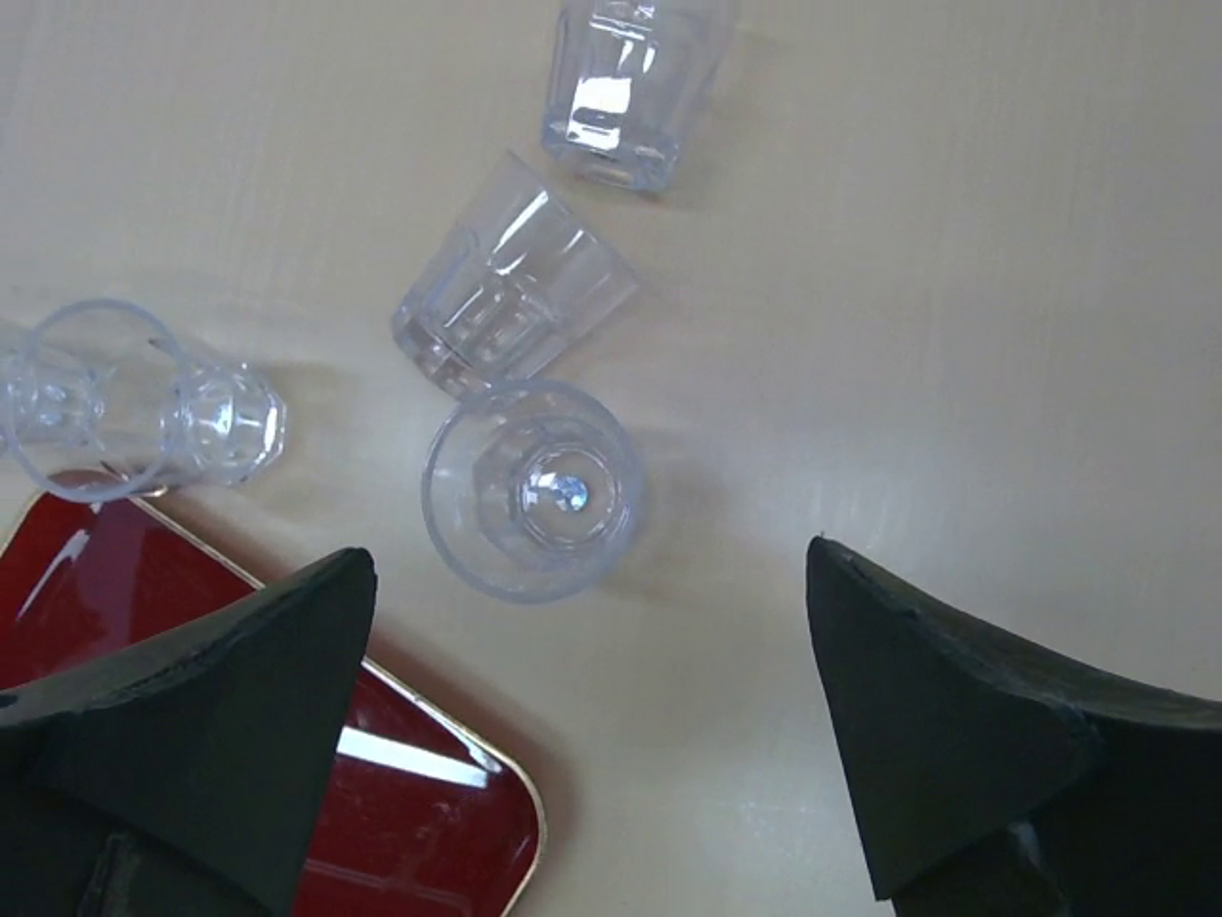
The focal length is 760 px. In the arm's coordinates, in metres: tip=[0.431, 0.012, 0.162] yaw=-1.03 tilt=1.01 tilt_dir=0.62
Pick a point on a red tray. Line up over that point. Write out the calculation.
Red tray: at (430, 830)
Where the gripper would land: (646, 563)
Gap right in the image ≈ -0.082 m
Gap up in the image ≈ -0.098 m
Image right, in the arm's axes = (cos(yaw), sin(yaw)) = (cos(-1.03), sin(-1.03)) = (0.515, -0.857)
Image up, in the arm's axes = (-sin(yaw), cos(yaw)) = (0.857, 0.515)
Move = gap right × image right + gap up × image up = -0.082 × (0.515, -0.857) + (-0.098) × (0.857, 0.515) = (-0.126, 0.020) m
New position = tip + move = (0.431, 0.012) + (-0.126, 0.020) = (0.305, 0.032) m
Length of the move = √((-0.126)² + 0.020²) = 0.128 m
Lined up already (within 0.02 m)? 0.128 ≥ 0.02, so no
